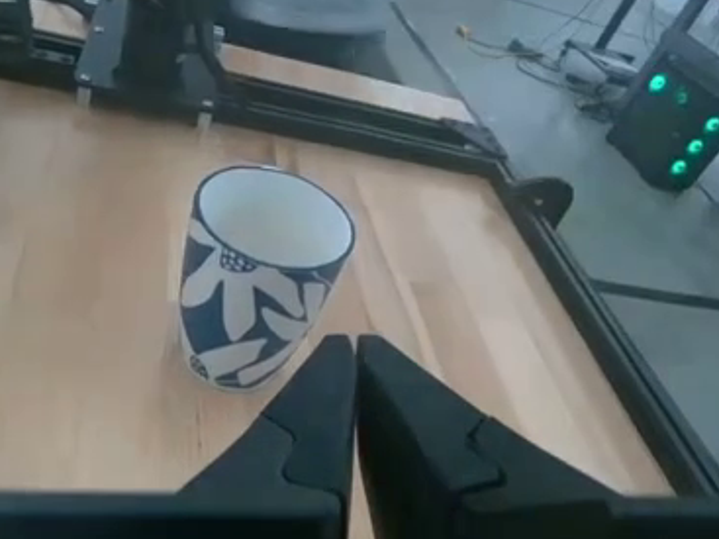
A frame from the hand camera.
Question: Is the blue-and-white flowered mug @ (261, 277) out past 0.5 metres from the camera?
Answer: No

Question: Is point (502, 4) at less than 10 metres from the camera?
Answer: Yes

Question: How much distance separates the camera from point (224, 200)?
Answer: ~0.34 metres

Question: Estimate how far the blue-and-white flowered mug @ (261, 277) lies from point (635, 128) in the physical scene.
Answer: ~3.96 metres

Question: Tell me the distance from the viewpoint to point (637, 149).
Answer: ~3.79 metres

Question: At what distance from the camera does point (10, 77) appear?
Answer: ~0.53 metres

